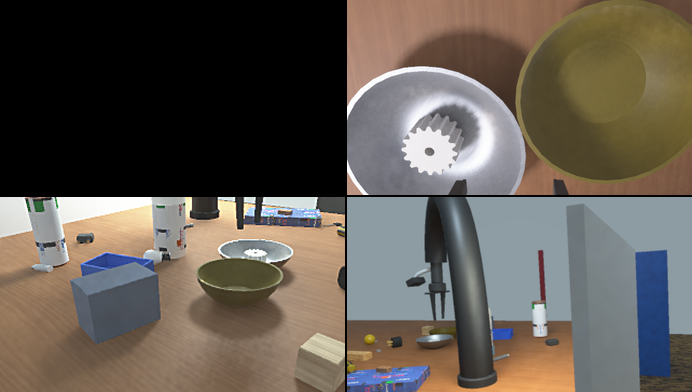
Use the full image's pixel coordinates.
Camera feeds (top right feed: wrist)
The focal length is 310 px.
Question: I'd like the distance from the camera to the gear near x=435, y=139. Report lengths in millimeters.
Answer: 219

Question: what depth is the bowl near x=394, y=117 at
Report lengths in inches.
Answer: 9

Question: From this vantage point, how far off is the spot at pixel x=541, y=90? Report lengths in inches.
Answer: 9

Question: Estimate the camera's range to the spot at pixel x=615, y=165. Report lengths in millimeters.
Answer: 219

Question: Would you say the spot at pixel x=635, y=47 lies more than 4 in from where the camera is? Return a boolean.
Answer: True

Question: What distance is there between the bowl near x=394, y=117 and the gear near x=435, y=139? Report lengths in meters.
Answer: 0.04

